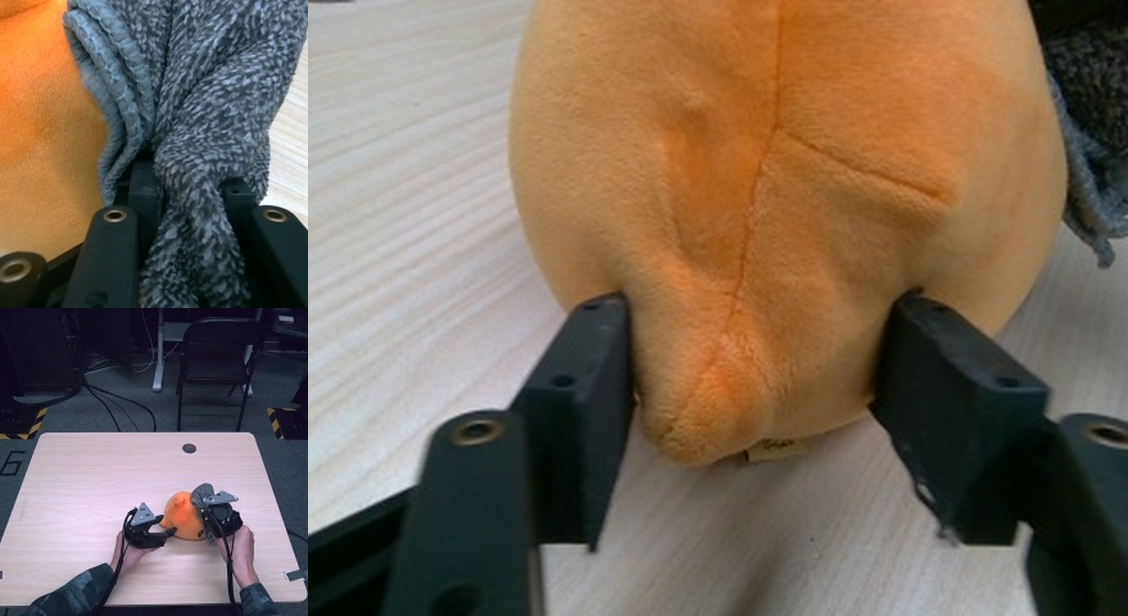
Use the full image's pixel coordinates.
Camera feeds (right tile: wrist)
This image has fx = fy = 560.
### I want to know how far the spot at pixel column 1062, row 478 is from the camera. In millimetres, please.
Approximately 62 millimetres.

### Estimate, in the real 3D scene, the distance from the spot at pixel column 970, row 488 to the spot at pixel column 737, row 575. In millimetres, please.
Straight line: 65 millimetres.

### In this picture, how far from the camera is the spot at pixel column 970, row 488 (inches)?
2.8 inches from the camera.

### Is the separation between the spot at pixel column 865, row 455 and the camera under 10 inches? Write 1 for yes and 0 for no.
1

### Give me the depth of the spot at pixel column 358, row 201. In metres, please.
0.182 metres.

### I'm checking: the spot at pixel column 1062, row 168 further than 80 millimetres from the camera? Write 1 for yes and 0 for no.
1

